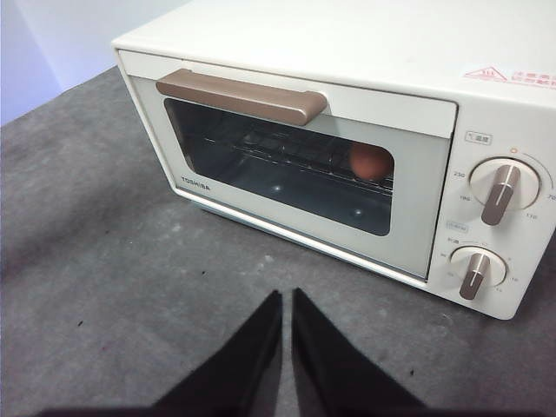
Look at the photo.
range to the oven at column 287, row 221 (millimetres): 376
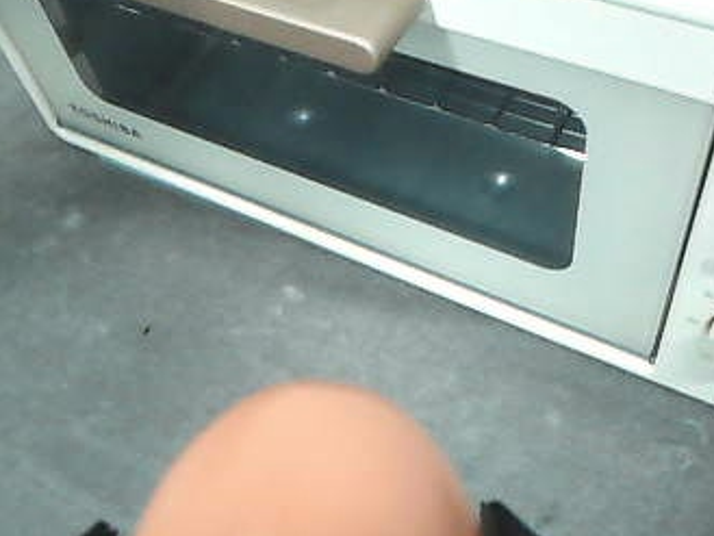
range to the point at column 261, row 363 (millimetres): 422
